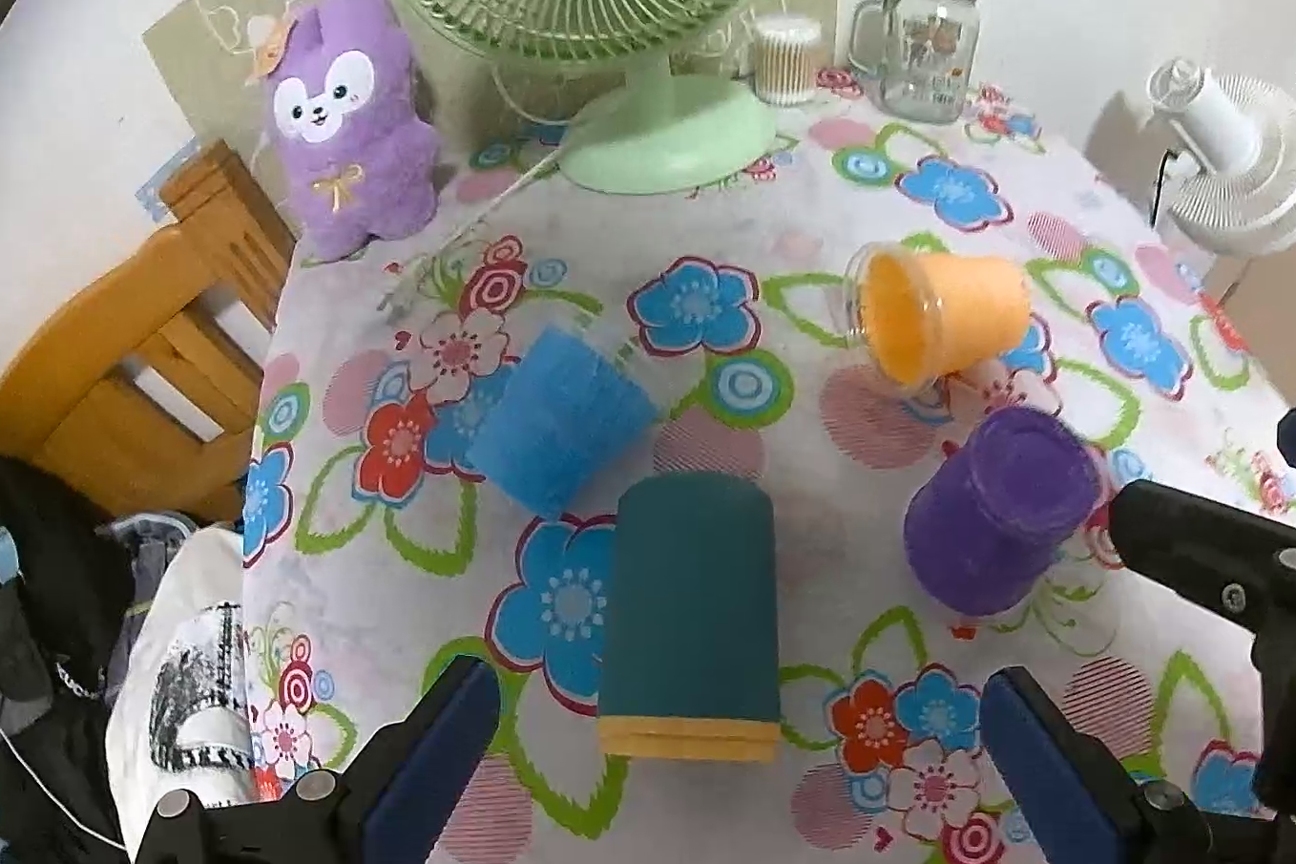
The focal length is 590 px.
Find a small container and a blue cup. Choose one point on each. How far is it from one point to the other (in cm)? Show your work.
Small container: at (785, 61), depth ≈ 39.1 cm
Blue cup: at (561, 433), depth ≈ 23.3 cm
Gap across the image ≈ 35.5 cm
Depth gap = 39.1 - 23.3 = 15.8 cm
Distance = √(gap across the image² + depth gap²) = √(35.5² + 15.8²) = 38.9 cm
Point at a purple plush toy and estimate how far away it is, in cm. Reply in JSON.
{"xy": [349, 126], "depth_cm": 28.9}
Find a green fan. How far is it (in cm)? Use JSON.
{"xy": [626, 11], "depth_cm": 22.2}
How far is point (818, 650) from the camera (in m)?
0.243
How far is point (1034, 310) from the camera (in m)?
0.319
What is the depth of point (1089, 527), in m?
0.259
